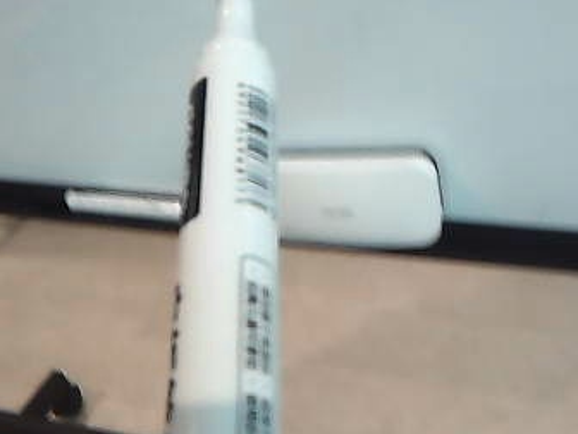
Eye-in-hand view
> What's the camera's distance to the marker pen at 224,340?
Roughly 0.10 m.
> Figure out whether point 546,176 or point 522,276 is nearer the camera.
Point 546,176.
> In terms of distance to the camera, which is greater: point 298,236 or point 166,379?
Point 166,379.
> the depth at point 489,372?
Roughly 1.28 m.
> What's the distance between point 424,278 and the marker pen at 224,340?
Roughly 1.44 m.
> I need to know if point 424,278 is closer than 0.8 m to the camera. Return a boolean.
False
